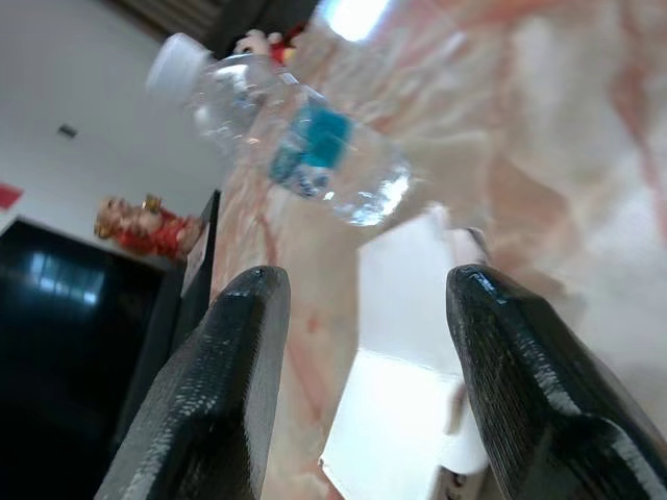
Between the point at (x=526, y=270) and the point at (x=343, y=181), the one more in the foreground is the point at (x=526, y=270).
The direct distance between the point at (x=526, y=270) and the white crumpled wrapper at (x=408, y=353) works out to 5.1 cm.
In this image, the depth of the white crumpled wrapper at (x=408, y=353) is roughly 15.2 cm.
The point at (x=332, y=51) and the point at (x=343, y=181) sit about 36.8 cm from each other.
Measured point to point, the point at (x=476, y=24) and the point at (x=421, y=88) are 4.8 cm apart.
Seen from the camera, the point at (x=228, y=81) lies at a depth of 20.0 cm.
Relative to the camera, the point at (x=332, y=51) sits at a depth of 52.2 cm.
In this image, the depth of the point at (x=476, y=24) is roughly 25.1 cm.
